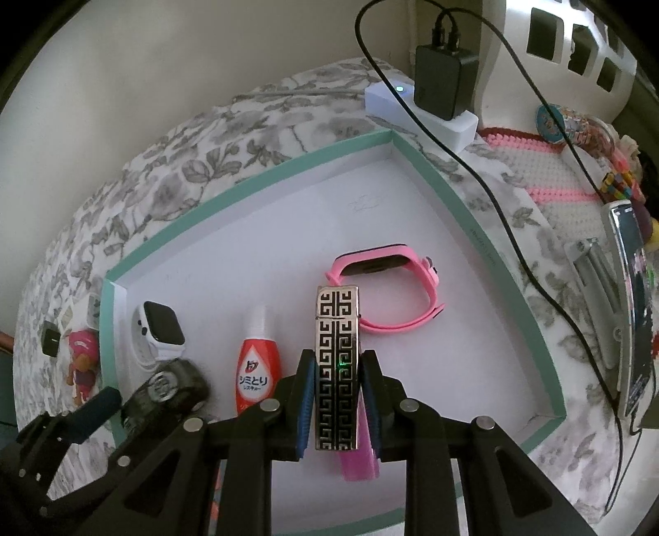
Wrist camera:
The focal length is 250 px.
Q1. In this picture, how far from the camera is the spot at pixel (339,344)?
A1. 4.5 in

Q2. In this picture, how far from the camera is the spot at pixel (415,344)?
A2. 5.4 in

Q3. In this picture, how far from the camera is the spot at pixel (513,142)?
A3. 7.8 in

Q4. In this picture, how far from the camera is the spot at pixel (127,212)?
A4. 9.0 in

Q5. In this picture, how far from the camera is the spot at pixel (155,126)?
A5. 12.3 in

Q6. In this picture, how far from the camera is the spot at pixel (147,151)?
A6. 11.7 in

